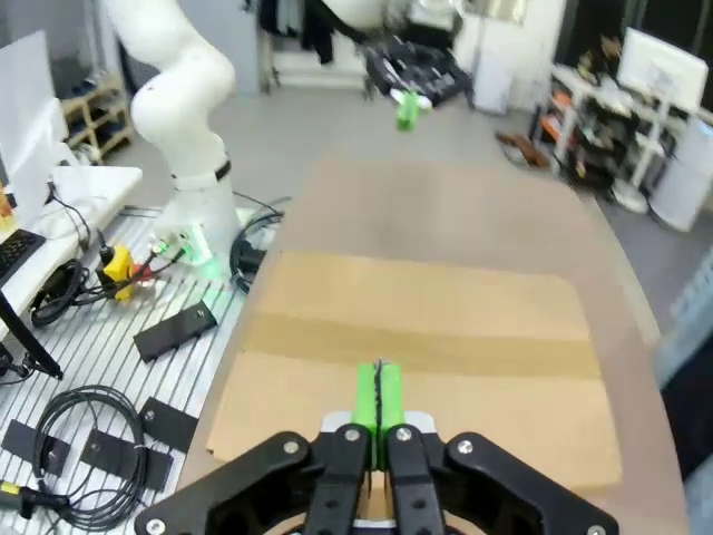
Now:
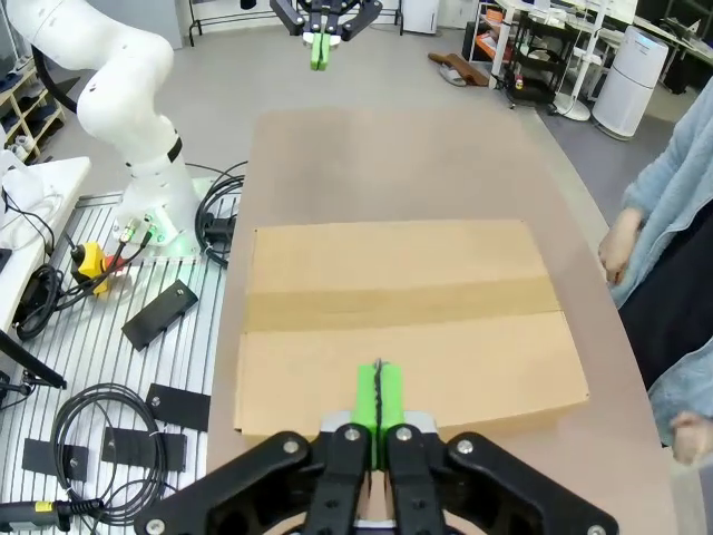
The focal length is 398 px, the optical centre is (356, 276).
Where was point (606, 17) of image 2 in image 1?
[670, 106]
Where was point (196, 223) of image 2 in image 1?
[232, 249]
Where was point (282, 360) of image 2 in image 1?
[276, 386]
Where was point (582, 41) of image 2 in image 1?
[645, 129]
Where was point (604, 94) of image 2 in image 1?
[663, 184]
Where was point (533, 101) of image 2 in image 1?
[592, 187]
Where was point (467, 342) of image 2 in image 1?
[491, 401]
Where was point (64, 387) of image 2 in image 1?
[59, 378]
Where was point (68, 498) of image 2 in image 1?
[38, 488]
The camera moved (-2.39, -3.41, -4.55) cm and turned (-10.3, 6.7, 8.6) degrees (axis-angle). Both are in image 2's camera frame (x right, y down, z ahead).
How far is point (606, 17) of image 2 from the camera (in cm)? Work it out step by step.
In image 1: (670, 106)
Lens distortion: too large to triangulate
Estimated depth ≈ 218.0 cm
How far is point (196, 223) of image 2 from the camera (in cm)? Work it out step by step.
In image 1: (232, 249)
Lens distortion: too large to triangulate
Estimated depth ≈ 75.9 cm
